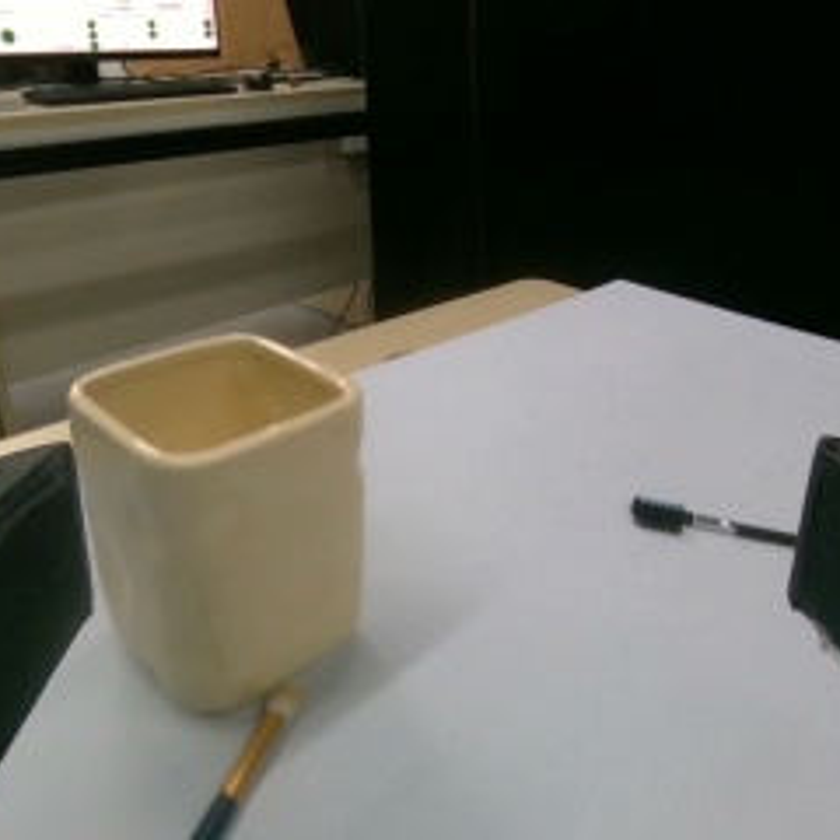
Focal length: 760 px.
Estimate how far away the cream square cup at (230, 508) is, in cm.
28.5
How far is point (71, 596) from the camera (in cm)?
8.6
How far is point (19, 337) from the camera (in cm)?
148.0
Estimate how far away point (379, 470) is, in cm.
42.4
